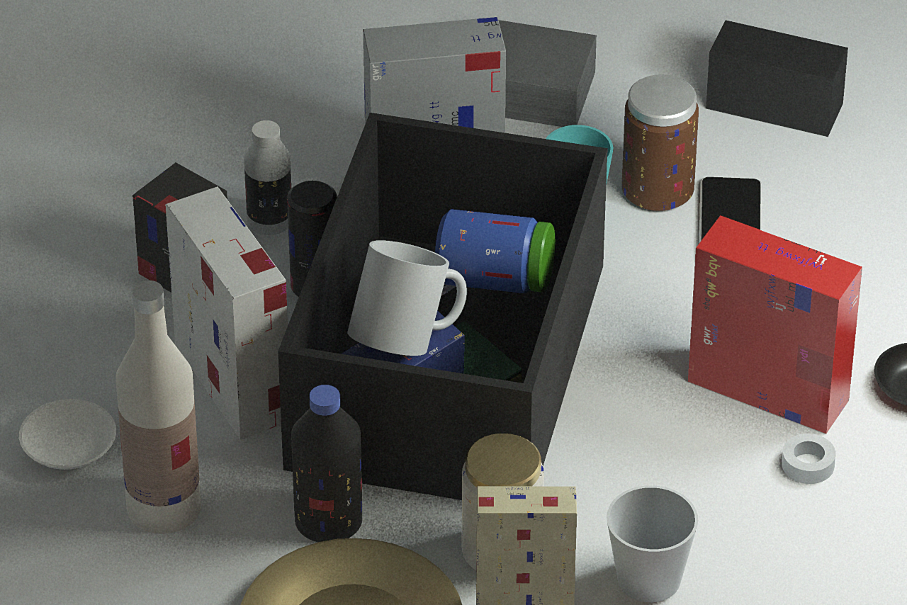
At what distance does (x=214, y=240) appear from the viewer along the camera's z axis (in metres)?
3.878

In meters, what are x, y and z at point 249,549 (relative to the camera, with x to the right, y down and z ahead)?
(-0.206, 0.249, 3.840)

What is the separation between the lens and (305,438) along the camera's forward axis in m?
3.765

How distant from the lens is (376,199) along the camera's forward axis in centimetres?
413.3

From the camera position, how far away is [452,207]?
412.7cm

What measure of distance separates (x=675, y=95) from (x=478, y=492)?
675mm

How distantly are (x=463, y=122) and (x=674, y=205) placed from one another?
256 millimetres

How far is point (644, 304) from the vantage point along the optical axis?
161.56 inches

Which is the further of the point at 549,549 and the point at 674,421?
the point at 674,421

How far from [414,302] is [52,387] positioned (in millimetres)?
433

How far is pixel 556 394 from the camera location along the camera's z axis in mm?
3942

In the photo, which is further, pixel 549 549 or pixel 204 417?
pixel 204 417

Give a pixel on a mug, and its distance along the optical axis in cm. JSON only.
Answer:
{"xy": [402, 298], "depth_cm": 382.9}

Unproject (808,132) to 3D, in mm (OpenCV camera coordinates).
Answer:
(403, -193, 4311)

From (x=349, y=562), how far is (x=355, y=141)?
26.05 inches

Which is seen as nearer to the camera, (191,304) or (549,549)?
(549,549)

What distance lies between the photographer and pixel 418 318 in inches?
151.21

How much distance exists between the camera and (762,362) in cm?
394.1

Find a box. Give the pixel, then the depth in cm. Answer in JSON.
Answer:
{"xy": [547, 73], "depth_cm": 430.1}
